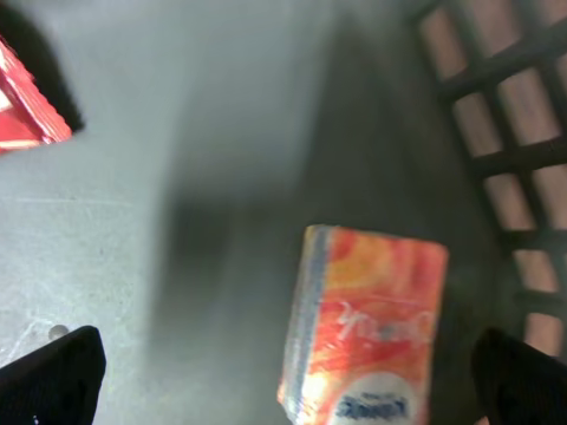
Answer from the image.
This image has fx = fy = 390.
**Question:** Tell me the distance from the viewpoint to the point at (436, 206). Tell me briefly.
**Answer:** Depth: 17.5 cm.

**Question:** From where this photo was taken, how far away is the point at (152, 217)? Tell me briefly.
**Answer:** 14.8 cm, roughly.

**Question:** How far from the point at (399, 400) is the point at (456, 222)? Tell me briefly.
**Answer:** About 8.4 cm.

